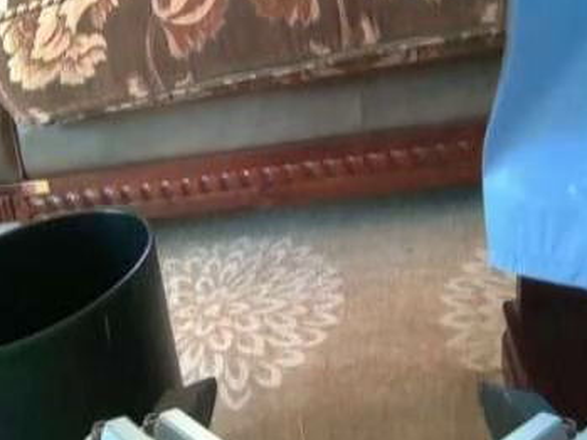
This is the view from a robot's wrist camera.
lens-to-spot at column 419, row 0 distance (cm): 82
the spot at column 471, row 341 distance from viewpoint (cm): 75
sensor-to-spot at column 359, row 178 distance (cm): 99
3D dist the spot at column 359, row 178 to the spot at column 471, row 373 (cm): 37
distance between the spot at column 362, row 202 and the spot at column 449, row 419 (cm): 56
shallower of the spot at column 206, row 83 and the spot at column 471, row 373: spot at column 471, row 373
sensor-to-spot at column 449, row 419 distance (cm): 65
range to the spot at column 362, row 202 (cm): 117
